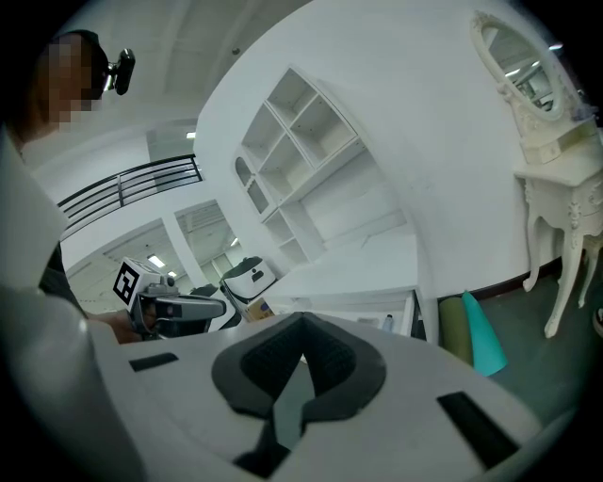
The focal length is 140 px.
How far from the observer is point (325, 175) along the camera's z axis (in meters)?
0.889

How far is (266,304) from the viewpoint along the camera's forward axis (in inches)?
50.17

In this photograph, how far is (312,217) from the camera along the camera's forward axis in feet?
3.933

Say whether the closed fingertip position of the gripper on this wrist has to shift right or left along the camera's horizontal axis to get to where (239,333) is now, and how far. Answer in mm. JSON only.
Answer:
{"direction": "left", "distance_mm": 28}

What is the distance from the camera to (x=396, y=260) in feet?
1.565

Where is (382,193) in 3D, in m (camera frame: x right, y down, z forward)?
(0.485, -0.295, 0.784)

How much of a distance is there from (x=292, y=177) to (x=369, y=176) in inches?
24.40

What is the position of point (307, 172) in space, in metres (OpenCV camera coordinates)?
(0.036, -0.527, 1.027)

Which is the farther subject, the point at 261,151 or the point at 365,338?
the point at 261,151

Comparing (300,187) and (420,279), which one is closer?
(420,279)

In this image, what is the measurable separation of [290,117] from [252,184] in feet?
1.909

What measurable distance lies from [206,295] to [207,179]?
6.909ft

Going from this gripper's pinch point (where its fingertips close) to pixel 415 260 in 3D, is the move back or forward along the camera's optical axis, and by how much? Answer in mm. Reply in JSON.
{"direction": "forward", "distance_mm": 293}

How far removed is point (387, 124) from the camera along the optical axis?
588mm

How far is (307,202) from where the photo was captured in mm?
1162

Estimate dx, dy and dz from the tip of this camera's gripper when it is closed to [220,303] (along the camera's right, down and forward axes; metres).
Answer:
(-0.117, 0.041, 0.082)

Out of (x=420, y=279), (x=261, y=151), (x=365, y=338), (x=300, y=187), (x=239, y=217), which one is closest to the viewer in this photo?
(x=365, y=338)

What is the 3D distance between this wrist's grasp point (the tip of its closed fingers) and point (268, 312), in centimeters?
134.9

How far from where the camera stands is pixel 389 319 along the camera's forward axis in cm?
40.2

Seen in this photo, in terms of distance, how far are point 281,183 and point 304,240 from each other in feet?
1.691

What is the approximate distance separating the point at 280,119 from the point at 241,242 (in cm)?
192.3

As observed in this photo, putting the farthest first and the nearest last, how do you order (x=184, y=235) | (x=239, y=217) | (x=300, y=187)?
(x=184, y=235), (x=239, y=217), (x=300, y=187)

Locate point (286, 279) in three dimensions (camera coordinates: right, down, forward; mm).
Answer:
(-125, 294, 1083)

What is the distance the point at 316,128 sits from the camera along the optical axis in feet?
2.643

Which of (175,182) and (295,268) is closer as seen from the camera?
(295,268)

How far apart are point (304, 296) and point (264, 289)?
3.621ft

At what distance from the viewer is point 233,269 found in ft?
5.167
